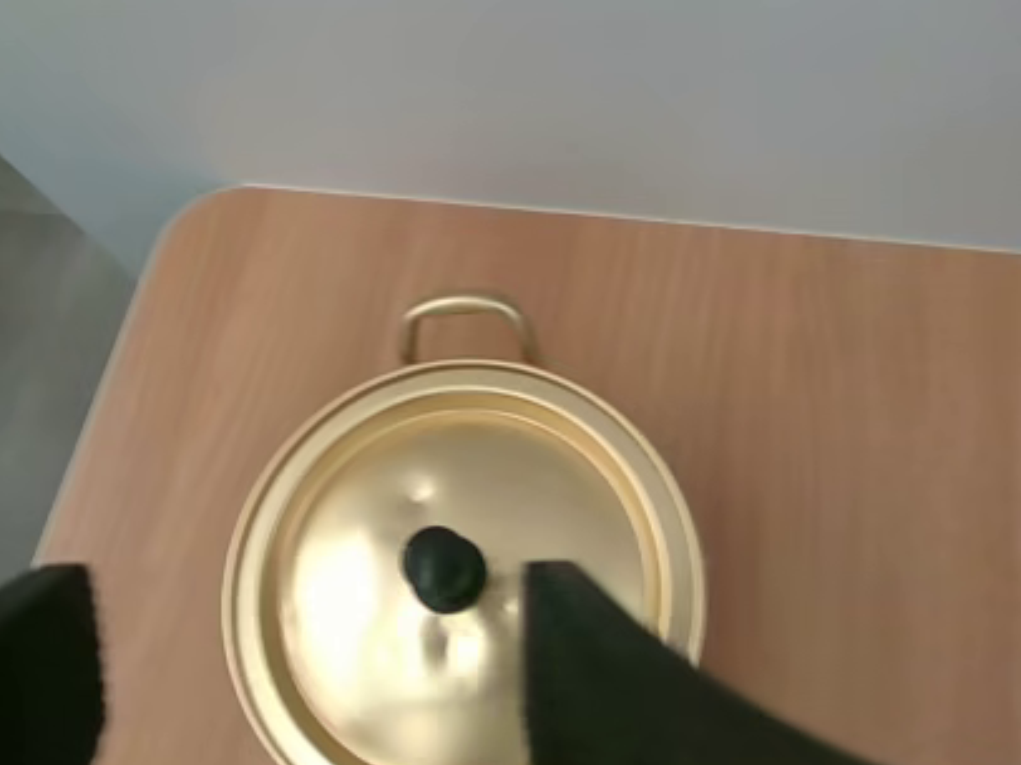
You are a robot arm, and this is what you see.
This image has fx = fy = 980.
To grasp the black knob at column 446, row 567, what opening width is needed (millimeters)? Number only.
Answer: 28
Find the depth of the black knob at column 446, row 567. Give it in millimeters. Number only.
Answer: 323
